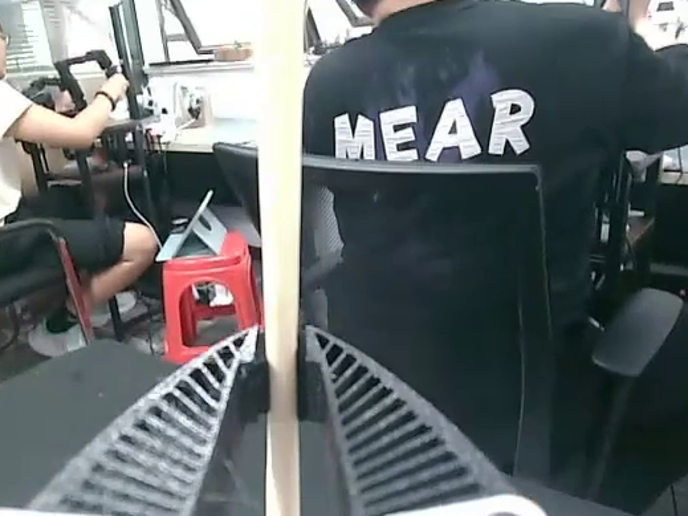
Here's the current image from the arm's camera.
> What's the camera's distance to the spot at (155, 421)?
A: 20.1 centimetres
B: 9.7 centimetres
B
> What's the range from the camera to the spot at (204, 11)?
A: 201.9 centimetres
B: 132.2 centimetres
A
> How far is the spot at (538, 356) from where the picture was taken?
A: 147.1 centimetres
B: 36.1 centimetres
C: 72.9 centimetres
C
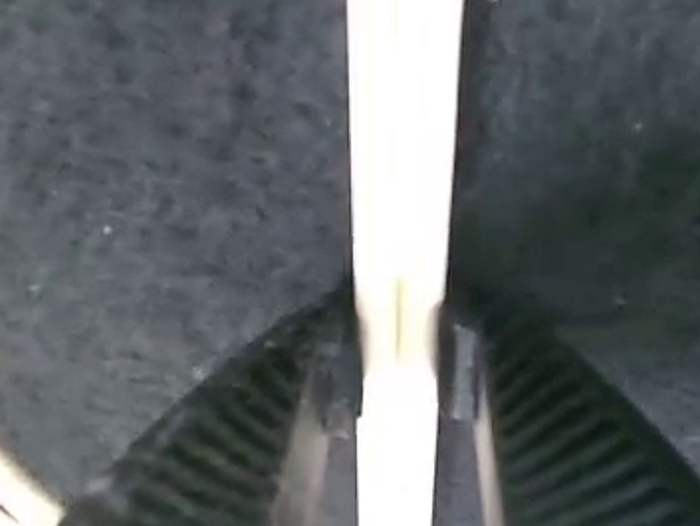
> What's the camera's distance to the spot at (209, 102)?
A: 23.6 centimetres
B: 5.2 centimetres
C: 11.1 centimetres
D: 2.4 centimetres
C
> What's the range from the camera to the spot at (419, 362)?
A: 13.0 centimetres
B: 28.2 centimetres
A
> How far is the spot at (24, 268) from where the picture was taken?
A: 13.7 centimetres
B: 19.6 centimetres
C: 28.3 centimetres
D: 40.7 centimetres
A
